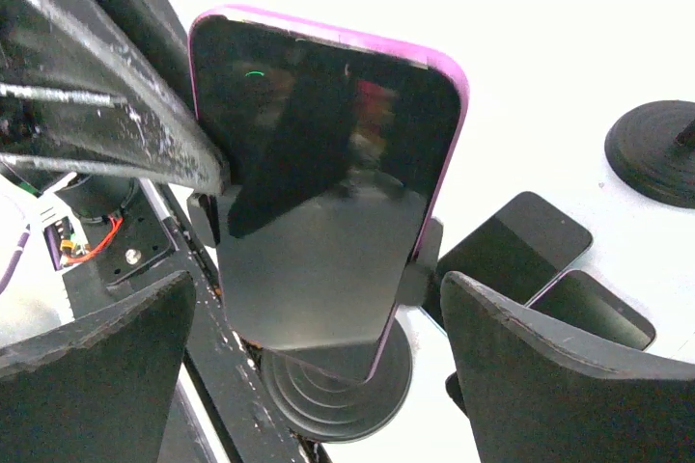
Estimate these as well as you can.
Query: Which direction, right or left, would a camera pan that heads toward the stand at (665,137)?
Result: right
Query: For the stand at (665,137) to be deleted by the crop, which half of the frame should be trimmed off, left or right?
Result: right
